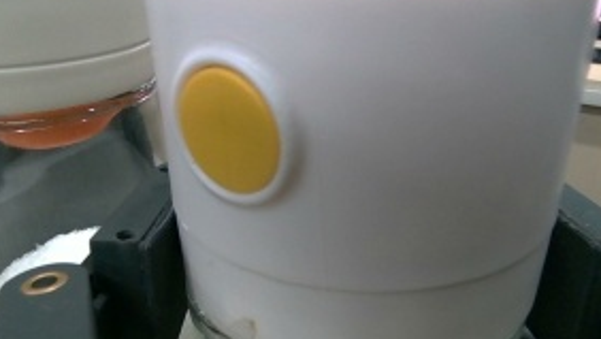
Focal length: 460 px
How far from the camera would you say the spot at x=414, y=120 is, in millimeters? Return JSON.
Answer:
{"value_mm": 48}
36 mm: is the spot at x=442, y=316 farther than that from the camera? Return JSON.
Answer:
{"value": true}
How far does the spot at x=346, y=335 lie from the point of view of this shot, in millimeters? Return JSON.
Answer:
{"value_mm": 62}
Find the depth of the spot at x=450, y=222. Report lengths in millimeters. Return JSON.
Answer:
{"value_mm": 55}
